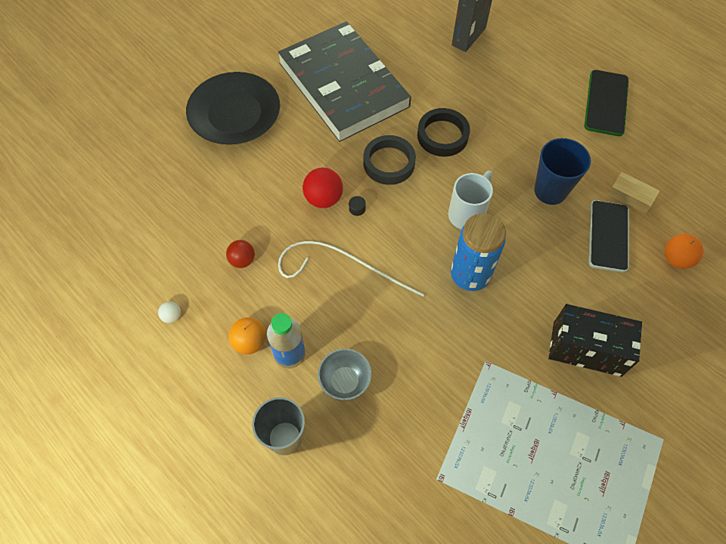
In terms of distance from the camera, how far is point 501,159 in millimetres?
1282

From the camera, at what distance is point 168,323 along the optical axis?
3.632 ft

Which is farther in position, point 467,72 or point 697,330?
point 467,72

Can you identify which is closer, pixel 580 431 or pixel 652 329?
pixel 580 431

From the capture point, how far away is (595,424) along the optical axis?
1.048 metres

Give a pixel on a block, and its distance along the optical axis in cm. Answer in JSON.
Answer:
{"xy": [634, 193], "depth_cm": 121.5}

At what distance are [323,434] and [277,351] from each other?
150 millimetres

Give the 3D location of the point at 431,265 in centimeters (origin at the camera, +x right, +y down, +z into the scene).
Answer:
(12.1, -1.1, 117.6)

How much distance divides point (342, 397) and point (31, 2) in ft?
3.733

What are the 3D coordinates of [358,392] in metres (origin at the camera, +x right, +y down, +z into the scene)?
(-0.008, 0.192, 1.056)

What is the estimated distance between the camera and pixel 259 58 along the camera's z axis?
1.397 meters

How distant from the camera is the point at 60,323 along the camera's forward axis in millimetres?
1122

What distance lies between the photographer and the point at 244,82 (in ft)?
4.431

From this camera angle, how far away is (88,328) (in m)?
1.118

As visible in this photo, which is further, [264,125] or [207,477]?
[264,125]

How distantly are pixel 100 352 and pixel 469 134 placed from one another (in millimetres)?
775

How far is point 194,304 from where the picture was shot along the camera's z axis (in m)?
1.138

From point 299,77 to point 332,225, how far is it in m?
0.336
